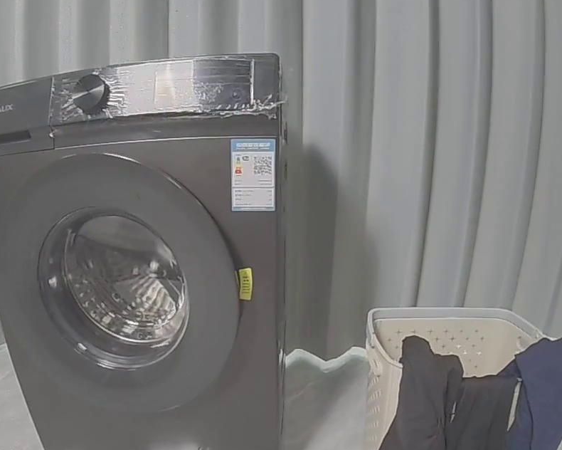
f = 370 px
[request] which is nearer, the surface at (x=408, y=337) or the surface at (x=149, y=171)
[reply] The surface at (x=149, y=171) is closer to the camera.
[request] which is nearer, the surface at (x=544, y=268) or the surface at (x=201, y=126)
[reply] The surface at (x=201, y=126) is closer to the camera.
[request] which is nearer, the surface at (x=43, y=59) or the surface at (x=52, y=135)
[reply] The surface at (x=52, y=135) is closer to the camera.
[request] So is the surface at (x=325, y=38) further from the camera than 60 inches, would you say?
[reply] No
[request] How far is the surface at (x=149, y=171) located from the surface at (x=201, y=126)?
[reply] My estimate is 4.0 inches.
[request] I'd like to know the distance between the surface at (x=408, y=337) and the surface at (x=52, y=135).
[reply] Around 27.7 inches, point to point.
